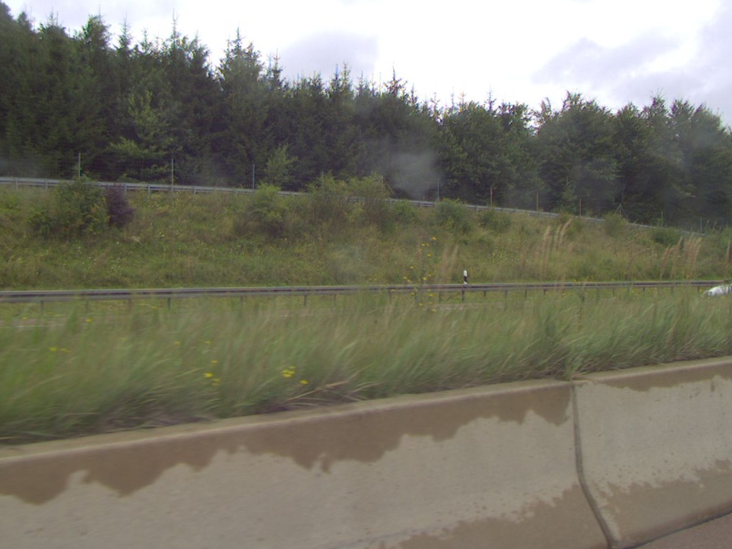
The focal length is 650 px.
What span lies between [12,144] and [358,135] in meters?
26.1

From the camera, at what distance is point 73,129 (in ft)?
119

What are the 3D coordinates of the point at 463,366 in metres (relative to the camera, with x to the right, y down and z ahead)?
(0.48, 0.45, 3.41)

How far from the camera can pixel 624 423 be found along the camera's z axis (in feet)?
13.4

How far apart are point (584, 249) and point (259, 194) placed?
2513 cm

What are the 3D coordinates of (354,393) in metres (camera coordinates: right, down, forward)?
(-0.06, 0.52, 2.98)

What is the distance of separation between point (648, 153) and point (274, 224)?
4652 centimetres

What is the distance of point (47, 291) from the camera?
60.3ft

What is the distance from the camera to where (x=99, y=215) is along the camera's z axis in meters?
26.9

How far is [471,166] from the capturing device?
56220 millimetres

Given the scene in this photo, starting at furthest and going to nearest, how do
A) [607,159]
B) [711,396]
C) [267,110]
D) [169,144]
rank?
[607,159] > [267,110] > [169,144] > [711,396]

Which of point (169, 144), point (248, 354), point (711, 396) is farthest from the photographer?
point (169, 144)

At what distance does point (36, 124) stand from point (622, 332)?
37896mm

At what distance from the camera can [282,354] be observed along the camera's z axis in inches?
111

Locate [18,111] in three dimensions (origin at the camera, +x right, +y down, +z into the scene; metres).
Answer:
(-20.10, -9.07, 35.07)

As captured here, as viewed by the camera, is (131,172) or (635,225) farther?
(635,225)

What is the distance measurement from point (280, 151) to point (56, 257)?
2110 centimetres

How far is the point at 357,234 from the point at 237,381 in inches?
1328

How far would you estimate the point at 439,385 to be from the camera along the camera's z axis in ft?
10.7

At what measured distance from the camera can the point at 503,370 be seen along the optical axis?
11.6ft

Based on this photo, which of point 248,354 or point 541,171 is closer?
point 248,354

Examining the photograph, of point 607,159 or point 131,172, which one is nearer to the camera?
point 131,172

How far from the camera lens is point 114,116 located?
125 ft
